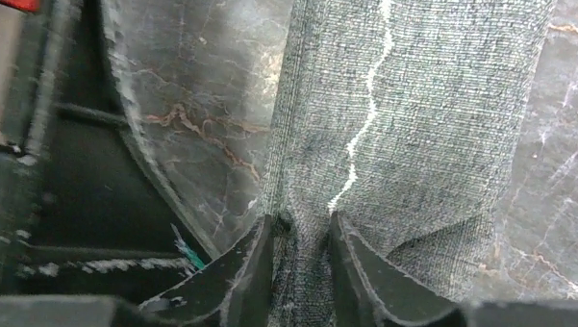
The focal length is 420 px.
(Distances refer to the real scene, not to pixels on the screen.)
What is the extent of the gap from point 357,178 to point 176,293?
0.266 ft

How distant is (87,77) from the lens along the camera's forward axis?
10.4cm

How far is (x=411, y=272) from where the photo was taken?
14.8 cm

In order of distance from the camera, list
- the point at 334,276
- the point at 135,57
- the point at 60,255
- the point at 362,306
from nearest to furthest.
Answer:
the point at 362,306 → the point at 60,255 → the point at 334,276 → the point at 135,57

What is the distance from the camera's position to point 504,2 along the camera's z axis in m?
0.135

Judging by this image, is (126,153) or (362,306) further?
(126,153)

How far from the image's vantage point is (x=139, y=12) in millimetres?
169

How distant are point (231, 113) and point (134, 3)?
5.9cm

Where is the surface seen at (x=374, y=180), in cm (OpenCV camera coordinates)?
(3.0, 0.6, 14.4)

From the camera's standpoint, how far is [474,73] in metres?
0.137

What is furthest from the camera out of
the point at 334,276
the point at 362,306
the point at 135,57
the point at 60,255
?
the point at 135,57

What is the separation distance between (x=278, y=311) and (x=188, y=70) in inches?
3.84

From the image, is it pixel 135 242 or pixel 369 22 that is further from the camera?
pixel 369 22

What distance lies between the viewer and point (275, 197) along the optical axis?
14.7 cm

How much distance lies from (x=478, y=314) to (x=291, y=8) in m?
0.144

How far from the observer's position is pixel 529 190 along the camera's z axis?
0.145m

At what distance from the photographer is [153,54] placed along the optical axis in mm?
169

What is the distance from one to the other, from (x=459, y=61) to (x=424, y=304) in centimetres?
9.5

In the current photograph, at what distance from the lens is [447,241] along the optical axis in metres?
0.145

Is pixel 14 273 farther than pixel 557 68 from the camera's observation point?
No

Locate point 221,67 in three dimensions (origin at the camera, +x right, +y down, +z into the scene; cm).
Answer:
(-2.6, -3.7, 16.4)

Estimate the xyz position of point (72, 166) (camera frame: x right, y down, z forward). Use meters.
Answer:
(-0.052, 0.001, 0.102)

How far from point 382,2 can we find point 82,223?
0.376 ft
